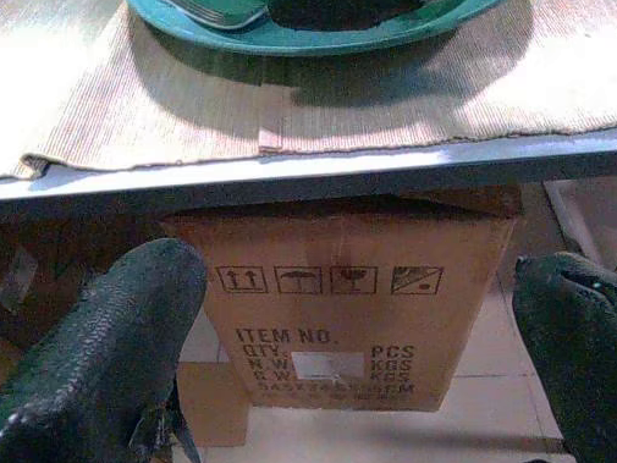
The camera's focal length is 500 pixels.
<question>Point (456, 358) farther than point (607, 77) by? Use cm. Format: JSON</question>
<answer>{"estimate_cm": 44.1}</answer>
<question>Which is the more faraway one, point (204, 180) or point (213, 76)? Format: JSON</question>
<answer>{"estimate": "point (213, 76)"}</answer>
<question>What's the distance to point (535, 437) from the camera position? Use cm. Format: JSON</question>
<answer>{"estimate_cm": 79.8}</answer>
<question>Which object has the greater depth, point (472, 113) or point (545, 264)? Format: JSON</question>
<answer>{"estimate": "point (472, 113)"}</answer>
